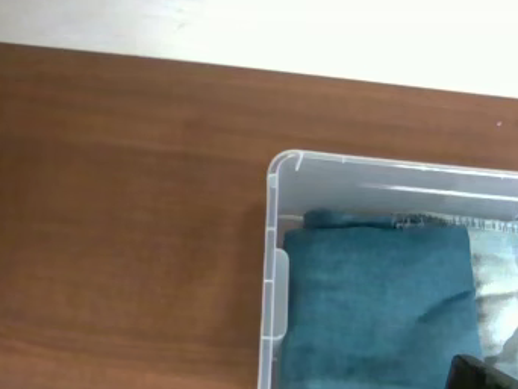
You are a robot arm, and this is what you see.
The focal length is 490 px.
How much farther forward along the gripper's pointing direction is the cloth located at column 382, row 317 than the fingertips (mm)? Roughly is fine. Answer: 314
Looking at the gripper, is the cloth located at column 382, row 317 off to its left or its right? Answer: right
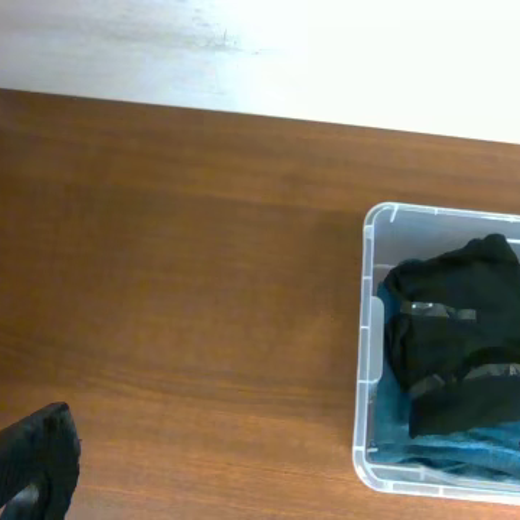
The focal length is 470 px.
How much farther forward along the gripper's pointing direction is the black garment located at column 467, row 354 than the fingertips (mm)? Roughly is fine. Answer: 291
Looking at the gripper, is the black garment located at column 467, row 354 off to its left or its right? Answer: right
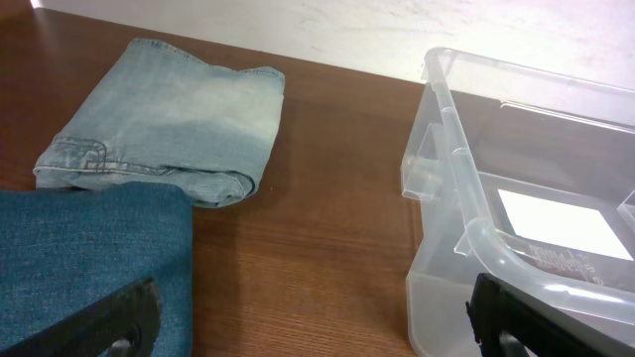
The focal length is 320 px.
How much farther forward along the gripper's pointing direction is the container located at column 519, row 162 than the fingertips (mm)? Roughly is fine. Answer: 291
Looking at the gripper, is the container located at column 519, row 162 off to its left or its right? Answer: right
